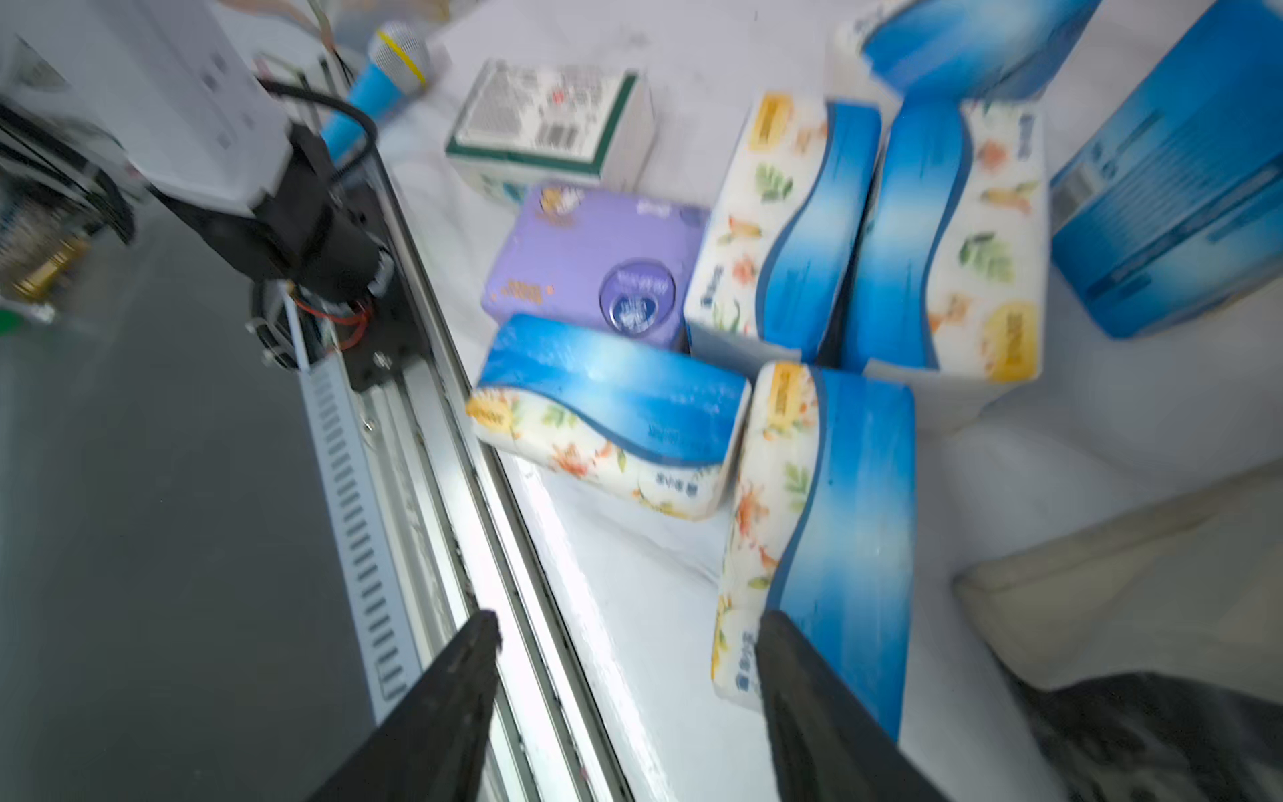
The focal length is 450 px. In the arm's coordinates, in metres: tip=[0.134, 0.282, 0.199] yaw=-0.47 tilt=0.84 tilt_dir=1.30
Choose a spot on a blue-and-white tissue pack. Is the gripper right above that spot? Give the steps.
Blue-and-white tissue pack: pixel (612, 410)
Going straight down, the gripper lands at: (697, 591)
Gap right in the image ≈ -0.030 m
Gap up in the image ≈ 0.079 m
Image right, in the arm's axes = (cos(yaw), sin(yaw)) = (cos(-0.47), sin(-0.47)) = (0.892, -0.453)
Image up, in the arm's axes = (-sin(yaw), cos(yaw)) = (0.453, 0.892)
Move = gap right × image right + gap up × image up = -0.030 × (0.892, -0.453) + 0.079 × (0.453, 0.892) = (0.009, 0.084) m
Target = tip + move = (0.134, 0.282) + (0.009, 0.084) = (0.143, 0.366) m
Length of the move = √(0.009² + 0.084²) = 0.084 m
Lined up (within 0.02 m)? 0.084 ≥ 0.02, so no
